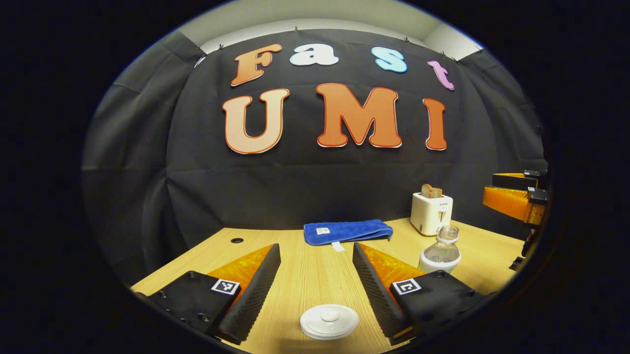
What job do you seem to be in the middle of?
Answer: I seem to be doing a tabletop manipulation task, but the photo doesn't show exactly which one.
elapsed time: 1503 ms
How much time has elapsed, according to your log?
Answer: 1503 ms.
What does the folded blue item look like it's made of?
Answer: Soft fabric, like towel cloth.
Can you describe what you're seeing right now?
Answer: I see a wooden table with several household items on it, my gripper's fingers in the foreground, and a black curtain behind with colorful letters on it.
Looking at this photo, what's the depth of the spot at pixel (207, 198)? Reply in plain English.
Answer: Roughly 613 mm from the viewpoint.
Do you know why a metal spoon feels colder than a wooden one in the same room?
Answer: Metal conducts heat away from the hand faster than wood does, so it feels colder.
